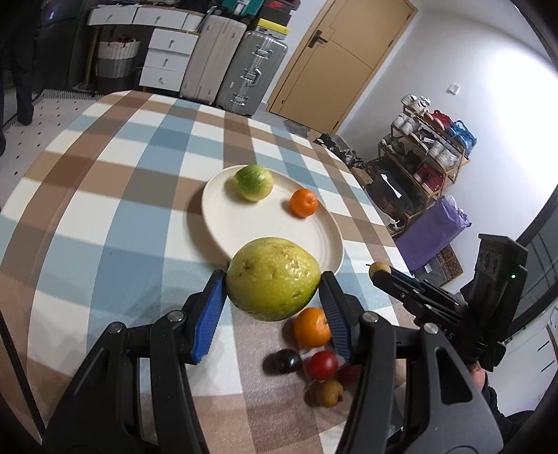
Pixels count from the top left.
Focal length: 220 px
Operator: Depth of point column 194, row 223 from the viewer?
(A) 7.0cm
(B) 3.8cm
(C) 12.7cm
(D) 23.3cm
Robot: (D) 23.3cm
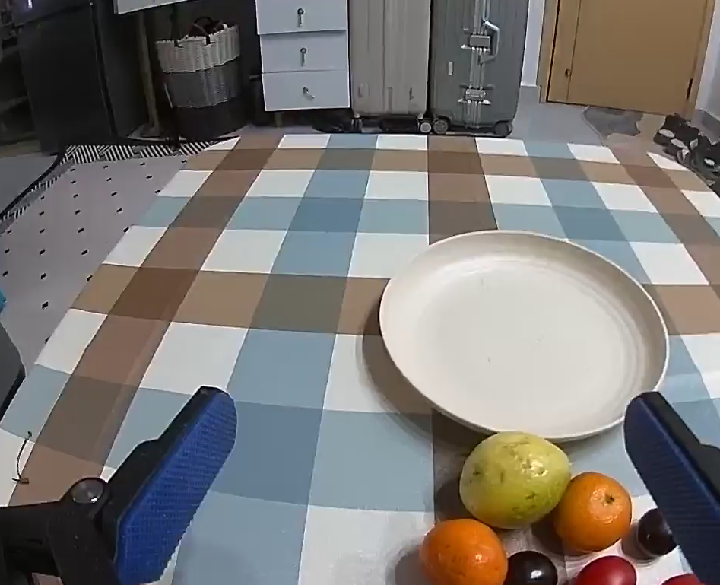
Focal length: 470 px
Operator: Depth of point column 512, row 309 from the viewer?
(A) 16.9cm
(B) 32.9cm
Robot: (B) 32.9cm
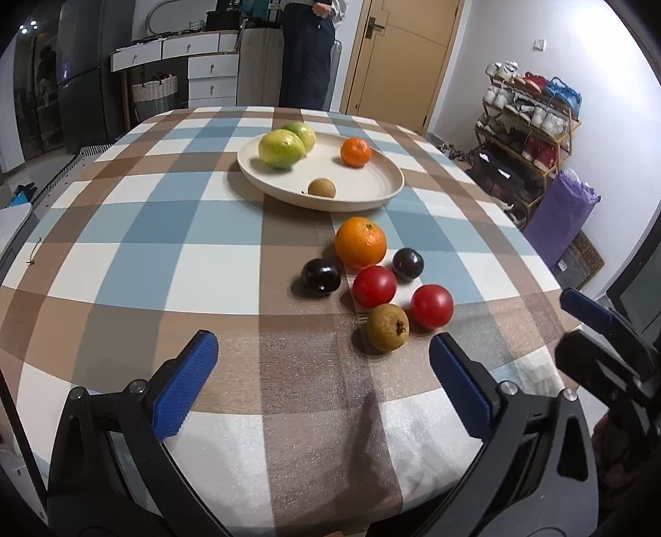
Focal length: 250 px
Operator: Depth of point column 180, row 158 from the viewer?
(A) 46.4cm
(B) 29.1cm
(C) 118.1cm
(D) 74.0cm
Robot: (B) 29.1cm
